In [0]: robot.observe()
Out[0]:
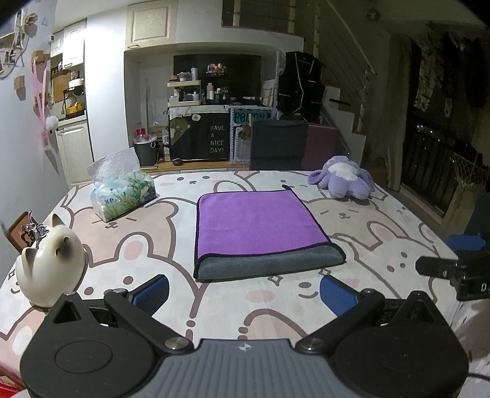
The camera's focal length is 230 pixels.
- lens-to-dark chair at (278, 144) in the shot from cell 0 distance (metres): 1.374
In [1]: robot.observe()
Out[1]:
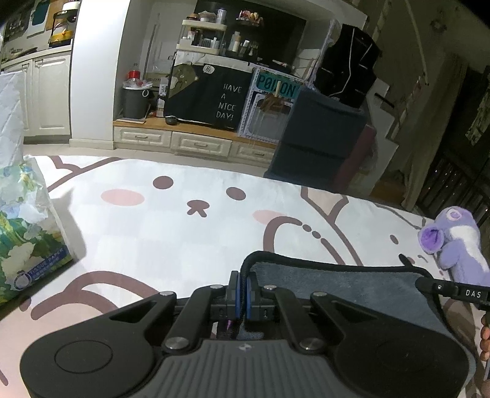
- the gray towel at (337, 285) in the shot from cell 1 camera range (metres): 0.198
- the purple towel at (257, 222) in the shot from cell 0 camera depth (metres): 0.538
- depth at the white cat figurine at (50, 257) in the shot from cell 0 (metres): 0.280
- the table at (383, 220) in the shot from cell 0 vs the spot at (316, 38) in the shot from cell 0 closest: table at (383, 220) in the shot from cell 0
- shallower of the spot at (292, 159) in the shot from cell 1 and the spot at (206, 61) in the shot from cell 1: spot at (292, 159) in the shot from cell 1
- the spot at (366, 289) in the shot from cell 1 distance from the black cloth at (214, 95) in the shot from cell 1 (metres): 1.716
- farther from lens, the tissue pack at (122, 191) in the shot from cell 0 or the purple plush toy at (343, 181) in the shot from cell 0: purple plush toy
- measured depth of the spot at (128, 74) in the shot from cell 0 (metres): 1.637
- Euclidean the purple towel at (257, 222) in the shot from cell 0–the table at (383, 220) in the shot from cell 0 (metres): 0.377
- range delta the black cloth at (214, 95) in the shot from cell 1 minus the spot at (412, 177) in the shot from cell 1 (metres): -0.690
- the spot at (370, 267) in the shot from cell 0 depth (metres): 0.424
